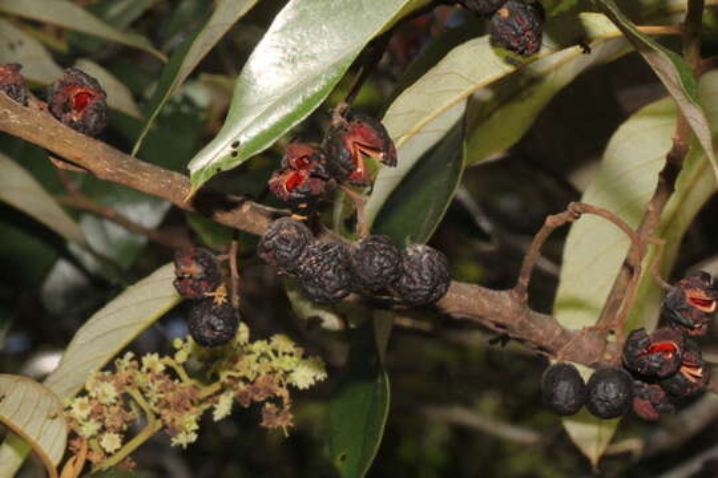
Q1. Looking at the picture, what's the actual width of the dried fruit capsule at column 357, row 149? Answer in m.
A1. A gripper closing on the dried fruit capsule at column 357, row 149 needs an opening of about 0.013 m.

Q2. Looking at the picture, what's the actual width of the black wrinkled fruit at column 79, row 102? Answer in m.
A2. A gripper closing on the black wrinkled fruit at column 79, row 102 needs an opening of about 0.013 m.

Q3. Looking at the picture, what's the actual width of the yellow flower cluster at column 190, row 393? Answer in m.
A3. A gripper closing on the yellow flower cluster at column 190, row 393 needs an opening of about 0.022 m.

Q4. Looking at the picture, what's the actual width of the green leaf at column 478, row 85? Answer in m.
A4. A gripper closing on the green leaf at column 478, row 85 needs an opening of about 0.022 m.

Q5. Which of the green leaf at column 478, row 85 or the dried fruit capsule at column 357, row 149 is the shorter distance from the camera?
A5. Of the two, the green leaf at column 478, row 85 and the dried fruit capsule at column 357, row 149, the one nearest the camera is the dried fruit capsule.

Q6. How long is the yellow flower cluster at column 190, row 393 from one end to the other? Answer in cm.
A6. The true length of the yellow flower cluster at column 190, row 393, not its pixel size, is 5.7 cm.

